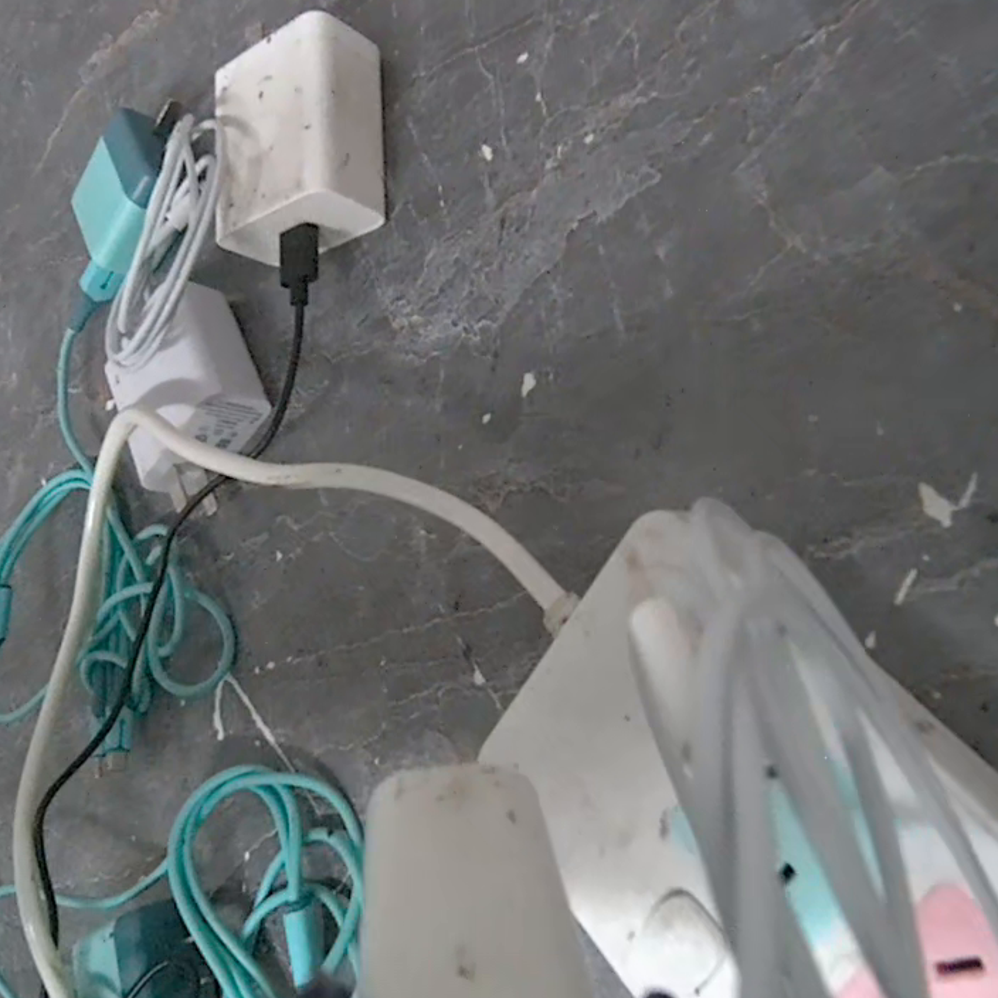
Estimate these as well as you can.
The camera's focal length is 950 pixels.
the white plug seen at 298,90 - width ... 2.2 in
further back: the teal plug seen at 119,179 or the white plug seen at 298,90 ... The teal plug
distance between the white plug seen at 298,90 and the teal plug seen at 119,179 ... 4.2 in
